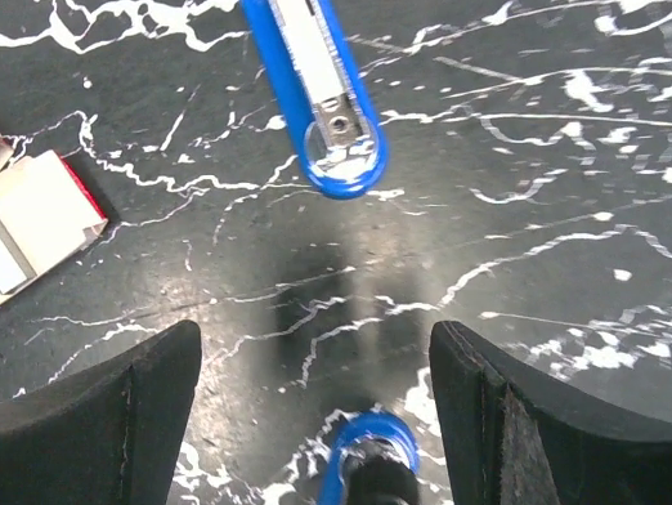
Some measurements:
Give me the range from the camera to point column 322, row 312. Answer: Approx. 216 mm.
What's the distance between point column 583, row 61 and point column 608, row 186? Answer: Approx. 55 mm.
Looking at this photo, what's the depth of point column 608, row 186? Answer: Approx. 217 mm.
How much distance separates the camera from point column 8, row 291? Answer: Approx. 207 mm.
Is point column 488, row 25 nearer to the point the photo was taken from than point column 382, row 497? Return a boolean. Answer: False
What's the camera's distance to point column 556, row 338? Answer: Approx. 216 mm.
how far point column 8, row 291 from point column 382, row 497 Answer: Approx. 169 mm.
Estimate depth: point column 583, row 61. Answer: Approx. 218 mm.
